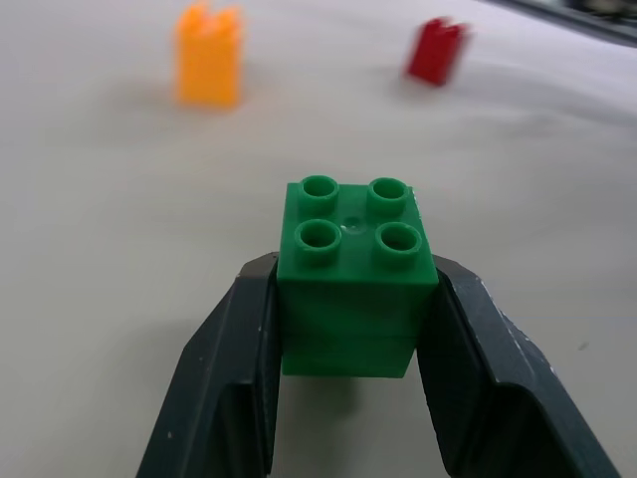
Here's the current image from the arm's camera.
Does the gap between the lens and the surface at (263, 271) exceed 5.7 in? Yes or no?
No
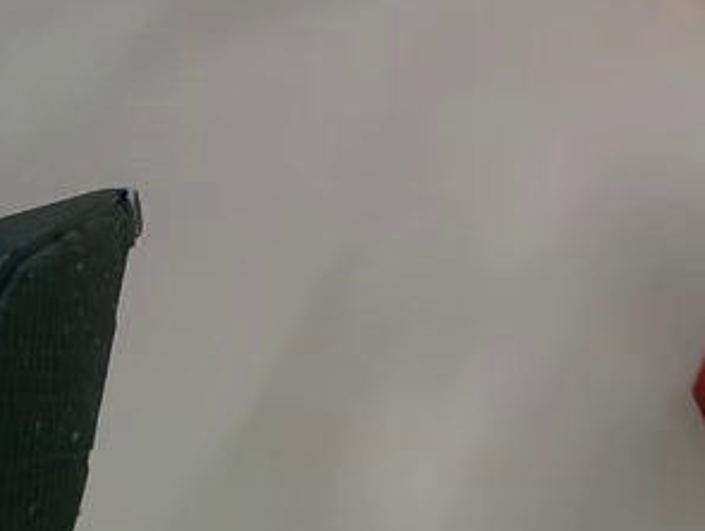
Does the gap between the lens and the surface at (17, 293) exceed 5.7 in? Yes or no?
No
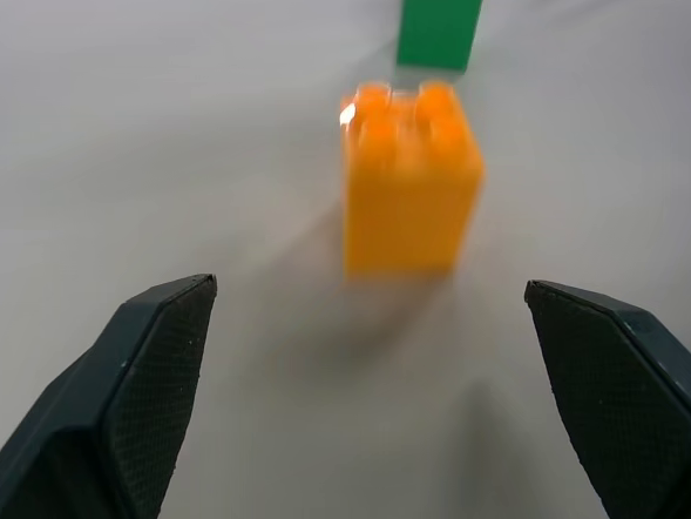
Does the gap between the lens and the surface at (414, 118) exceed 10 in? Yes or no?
No
